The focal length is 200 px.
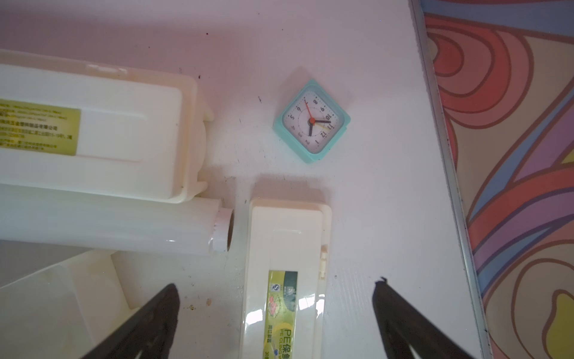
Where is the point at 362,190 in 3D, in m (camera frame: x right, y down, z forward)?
(0.103, 0.013, 0.248)

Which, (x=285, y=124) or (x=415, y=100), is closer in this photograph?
(x=285, y=124)

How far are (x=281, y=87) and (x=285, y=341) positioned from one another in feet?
0.841

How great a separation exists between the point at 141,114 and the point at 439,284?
1.217ft

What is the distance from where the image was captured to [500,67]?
0.703 ft

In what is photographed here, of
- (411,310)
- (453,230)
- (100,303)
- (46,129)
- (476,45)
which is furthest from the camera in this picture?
(453,230)

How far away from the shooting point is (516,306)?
24.3cm

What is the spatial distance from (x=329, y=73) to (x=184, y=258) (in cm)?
26.5

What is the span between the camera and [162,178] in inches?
5.61

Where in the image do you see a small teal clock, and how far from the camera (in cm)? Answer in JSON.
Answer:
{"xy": [311, 121], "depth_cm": 20.6}

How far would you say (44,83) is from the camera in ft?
0.448

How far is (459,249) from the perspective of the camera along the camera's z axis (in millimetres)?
268

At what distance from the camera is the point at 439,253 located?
26.2 cm

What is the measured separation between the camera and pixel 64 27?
0.706 feet

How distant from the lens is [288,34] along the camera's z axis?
238mm

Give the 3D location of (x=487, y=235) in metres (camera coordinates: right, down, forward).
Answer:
(0.266, 0.068, 0.255)

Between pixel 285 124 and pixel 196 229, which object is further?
pixel 285 124

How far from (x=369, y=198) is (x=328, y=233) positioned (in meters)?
0.072
